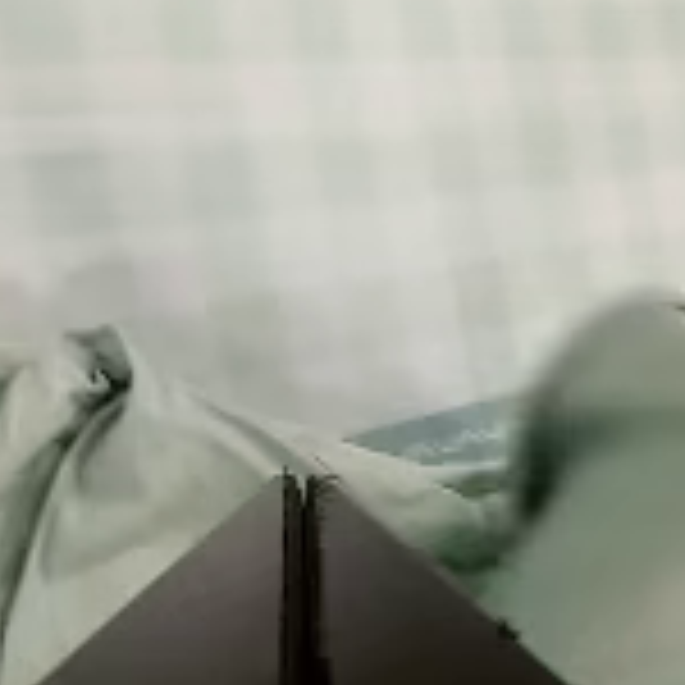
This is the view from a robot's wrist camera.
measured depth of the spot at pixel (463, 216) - 24.0 inches.
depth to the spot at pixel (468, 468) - 23.0 inches.
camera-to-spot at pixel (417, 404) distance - 22.6 inches.
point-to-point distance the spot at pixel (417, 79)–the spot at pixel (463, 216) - 3.1 inches.
